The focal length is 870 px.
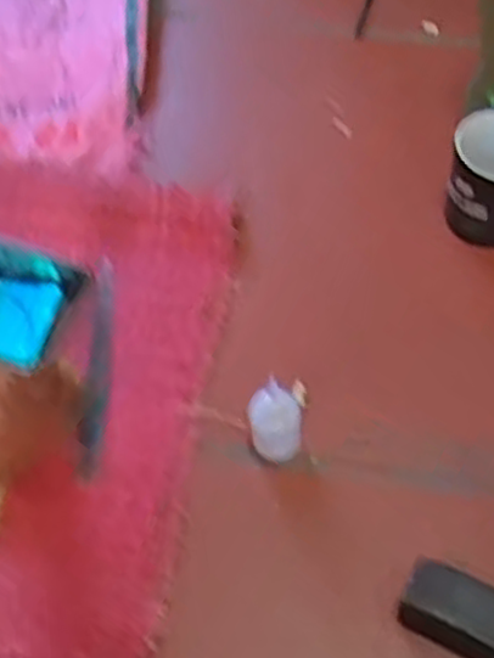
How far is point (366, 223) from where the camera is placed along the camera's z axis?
0.763m

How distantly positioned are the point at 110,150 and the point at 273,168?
0.156 meters

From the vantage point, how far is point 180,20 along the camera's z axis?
37.92 inches

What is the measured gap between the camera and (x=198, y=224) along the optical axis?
0.770 m

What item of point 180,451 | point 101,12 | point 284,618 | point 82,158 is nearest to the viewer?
point 284,618

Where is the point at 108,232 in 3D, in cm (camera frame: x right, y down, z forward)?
(-12.0, -8.5, 77.1)

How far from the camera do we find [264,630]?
0.615 metres

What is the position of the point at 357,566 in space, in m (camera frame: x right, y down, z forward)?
(0.078, 0.164, 0.629)

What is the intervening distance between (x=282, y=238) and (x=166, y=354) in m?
0.149

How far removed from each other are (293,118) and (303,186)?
10.6 cm

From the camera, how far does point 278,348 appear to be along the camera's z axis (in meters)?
0.719

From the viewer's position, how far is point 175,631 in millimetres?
616

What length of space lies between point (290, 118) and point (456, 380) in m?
0.338

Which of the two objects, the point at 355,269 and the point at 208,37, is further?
the point at 208,37

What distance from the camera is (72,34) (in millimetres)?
919

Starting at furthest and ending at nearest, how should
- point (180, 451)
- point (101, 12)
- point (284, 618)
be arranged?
point (101, 12) > point (180, 451) > point (284, 618)

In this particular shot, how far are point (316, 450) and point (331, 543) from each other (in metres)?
0.070

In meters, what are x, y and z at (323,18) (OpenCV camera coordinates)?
(0.084, -0.350, 0.942)

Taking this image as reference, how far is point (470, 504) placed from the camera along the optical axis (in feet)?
2.114

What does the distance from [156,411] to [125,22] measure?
1.445 ft

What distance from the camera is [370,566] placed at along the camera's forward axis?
2.059 ft

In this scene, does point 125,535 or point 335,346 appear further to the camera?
point 335,346
